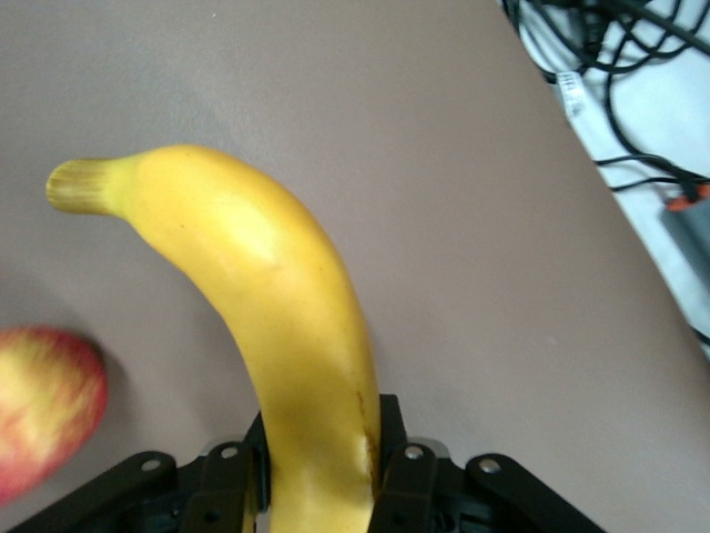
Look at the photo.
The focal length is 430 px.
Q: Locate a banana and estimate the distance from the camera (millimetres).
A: (279, 312), 107 millimetres
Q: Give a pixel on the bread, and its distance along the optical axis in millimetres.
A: The camera can't see the bread from here.
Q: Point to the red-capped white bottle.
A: I can't spot any red-capped white bottle.
